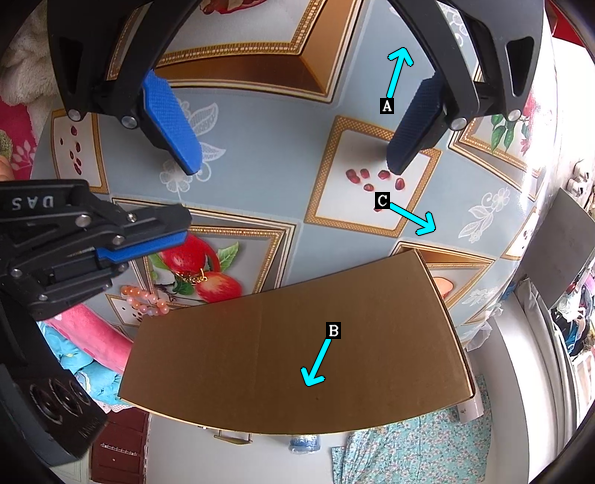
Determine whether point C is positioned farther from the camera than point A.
yes
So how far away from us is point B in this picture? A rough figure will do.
0.11 metres
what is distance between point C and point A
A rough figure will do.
0.12 metres
